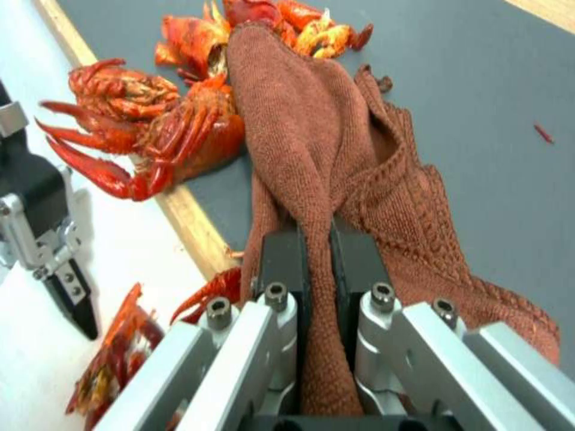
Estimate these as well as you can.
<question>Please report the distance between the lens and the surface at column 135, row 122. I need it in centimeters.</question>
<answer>16.1 cm</answer>
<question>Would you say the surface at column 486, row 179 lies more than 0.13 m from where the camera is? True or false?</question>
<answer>True</answer>
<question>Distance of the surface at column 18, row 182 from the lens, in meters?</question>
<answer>0.181 m</answer>
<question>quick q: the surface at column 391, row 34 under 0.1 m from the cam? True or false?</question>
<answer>False</answer>
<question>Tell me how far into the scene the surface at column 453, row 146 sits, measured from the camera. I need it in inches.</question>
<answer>7.8 in</answer>
